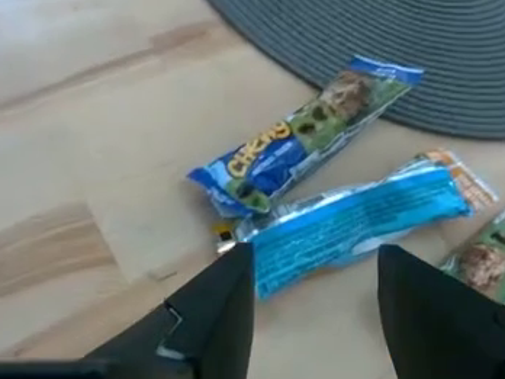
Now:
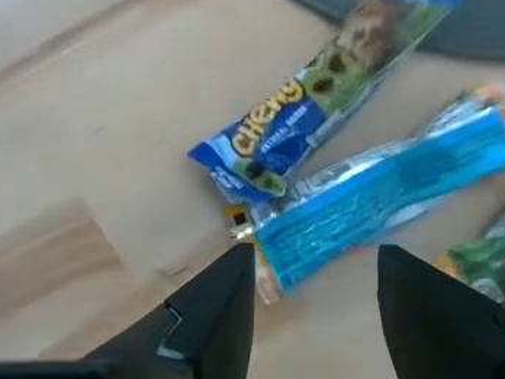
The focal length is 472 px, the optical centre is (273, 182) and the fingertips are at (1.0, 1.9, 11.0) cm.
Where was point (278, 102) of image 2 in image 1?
[269, 137]
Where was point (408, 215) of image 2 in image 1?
[370, 246]
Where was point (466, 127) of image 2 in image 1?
[420, 176]
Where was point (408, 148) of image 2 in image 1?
[373, 187]
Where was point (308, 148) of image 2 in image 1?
[290, 179]
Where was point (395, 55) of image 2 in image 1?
[365, 115]
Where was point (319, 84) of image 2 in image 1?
[304, 127]
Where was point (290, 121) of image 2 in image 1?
[278, 152]
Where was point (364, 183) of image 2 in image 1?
[336, 212]
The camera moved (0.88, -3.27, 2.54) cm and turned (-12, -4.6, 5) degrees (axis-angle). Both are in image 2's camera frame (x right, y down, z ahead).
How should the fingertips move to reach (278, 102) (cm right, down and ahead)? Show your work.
Match in image 1: (269, 137)
Lens distortion: small
With the camera's turn undone = (269, 137) rotated by (12, 4.6, -5) degrees = (299, 32)
Disparity in y = 32 - 102 = -70 px
Pixels from centre = 32 - 182 = -150 px
Depth = (focal length × move down - pixels from centre × move ahead) / disparity = (472 × (-3.27) - (-150) × 2.54) / (-70) = (-1543.44 - (-381)) / (-70) = -1162.44 / (-70) = 16.6 cm
Right of the camera = (x - centre x) × depth / focal length = (278 - 273) × 16.6 / 472 = 0.2 cm
Down from the camera = (y - centre y) × depth / focal length = (102 - 182) × 16.6 / 472 = -2.8 cm
From the fingertips = (right, down, depth) - fingertips = (0.2, -2.8, 16.6) - (1.0, 1.9, 11.0) = (-0.8, -4.7, 5.6) cm
Would the fingertips close on that exact spot? no
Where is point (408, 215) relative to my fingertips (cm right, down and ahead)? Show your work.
Match in image 1: (370, 246)
Lens distortion: small
With the camera's turn undone = (370, 246) rotated by (12, 4.6, -5) degrees = (411, 137)
Disparity in y = 137 - 215 = -78 px
Pixels from centre = 137 - 182 = -45 px
Depth = (focal length × move down - pixels from centre × move ahead) / disparity = (472 × (-3.27) - (-45) × 2.54) / (-78) = (-1543.44 - (-114.3)) / (-78) = -1429.14 / (-78) = 18.3 cm
Right of the camera = (x - centre x) × depth / focal length = (408 - 273) × 18.3 / 472 = 5.2 cm
Down from the camera = (y - centre y) × depth / focal length = (215 - 182) × 18.3 / 472 = 1.3 cm
From the fingertips = (right, down, depth) - fingertips = (5.2, 1.3, 18.3) - (1.0, 1.9, 11.0) = (4.2, -0.6, 7.3) cm
Would the fingertips close on that exact spot? no
